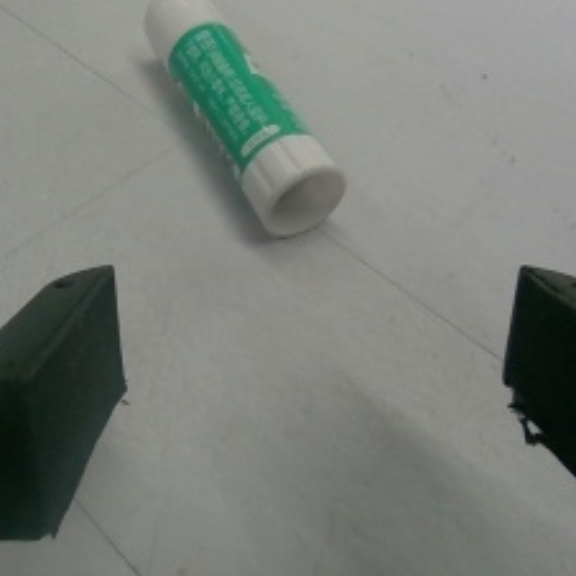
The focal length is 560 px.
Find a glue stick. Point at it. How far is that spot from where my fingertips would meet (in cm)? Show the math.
Where the fingertips would meet: at (307, 302), depth: about 11.2 cm
Glue stick: at (240, 105), depth: about 15.5 cm
Ahead = object depth - fingertip depth = 15.5 - 11.2 = 4.3 cm
Right of the fingertips: about -1.5 cm
Down from the fingertips: about -5.2 cm
Total distance = sqrt(ahead^2 + right^2 + down^2) = sqrt(4.3^2 + (-1.5)^2 + (-5.2)^2) = 6.9 cm
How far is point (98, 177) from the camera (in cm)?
17.0
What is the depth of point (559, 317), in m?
0.084
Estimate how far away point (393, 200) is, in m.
0.173
